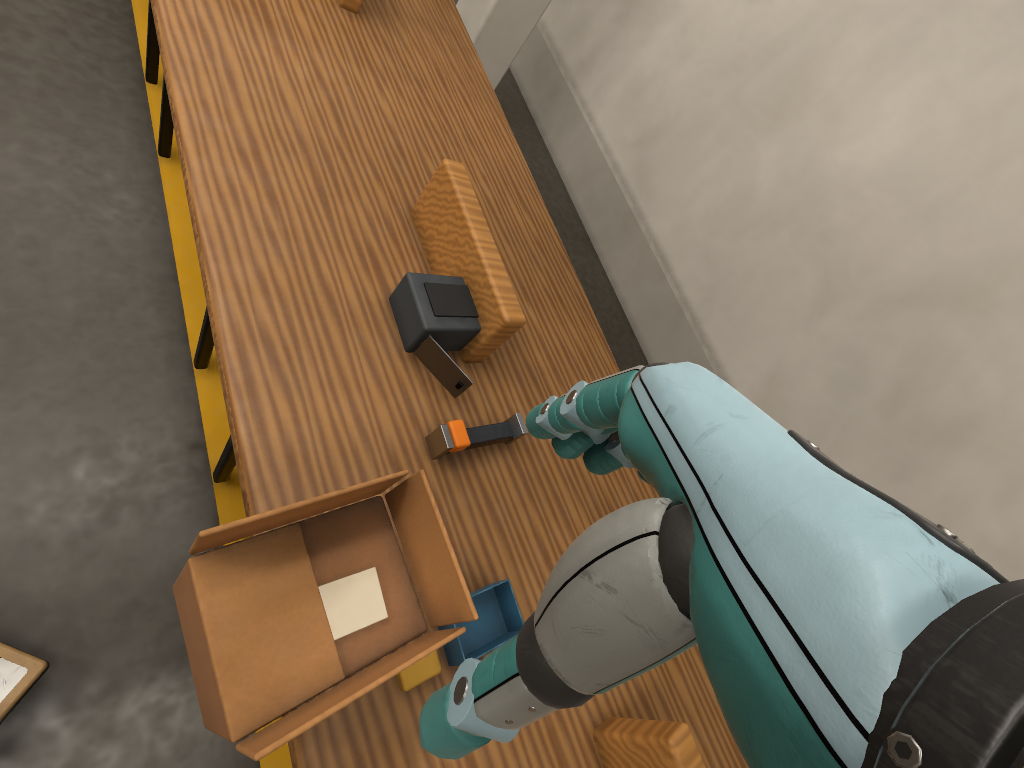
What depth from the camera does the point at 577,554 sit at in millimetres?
103

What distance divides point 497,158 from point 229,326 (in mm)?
1084

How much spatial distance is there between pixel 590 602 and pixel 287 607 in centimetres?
52.5

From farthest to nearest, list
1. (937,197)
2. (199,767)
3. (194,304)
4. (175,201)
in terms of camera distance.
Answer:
(937,197)
(175,201)
(194,304)
(199,767)

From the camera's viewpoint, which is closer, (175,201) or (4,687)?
(4,687)

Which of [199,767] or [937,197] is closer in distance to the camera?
[199,767]

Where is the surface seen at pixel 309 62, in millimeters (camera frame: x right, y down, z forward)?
(-524, -831, 1239)

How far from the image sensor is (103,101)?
1660mm

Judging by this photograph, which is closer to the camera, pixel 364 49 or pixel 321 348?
pixel 321 348

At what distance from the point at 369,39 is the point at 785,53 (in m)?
2.089

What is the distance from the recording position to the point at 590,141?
320.8cm

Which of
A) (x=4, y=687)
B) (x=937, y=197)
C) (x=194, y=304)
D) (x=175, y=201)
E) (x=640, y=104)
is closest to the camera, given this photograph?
(x=4, y=687)

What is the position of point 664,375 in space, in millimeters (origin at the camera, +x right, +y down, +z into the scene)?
(41, -2, 127)

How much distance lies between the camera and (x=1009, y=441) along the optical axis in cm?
188.5

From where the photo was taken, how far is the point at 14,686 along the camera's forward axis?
0.878m

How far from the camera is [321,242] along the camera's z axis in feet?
3.309

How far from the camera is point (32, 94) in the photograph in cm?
153.1

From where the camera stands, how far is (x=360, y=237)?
1.078 meters

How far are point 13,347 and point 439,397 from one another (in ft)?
3.770

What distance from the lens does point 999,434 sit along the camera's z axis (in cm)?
190.4

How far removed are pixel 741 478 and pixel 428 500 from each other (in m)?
0.502

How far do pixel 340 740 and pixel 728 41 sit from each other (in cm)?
330.8

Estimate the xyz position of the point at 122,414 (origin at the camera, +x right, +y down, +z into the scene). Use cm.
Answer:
(-105.5, 8.3, 129.7)
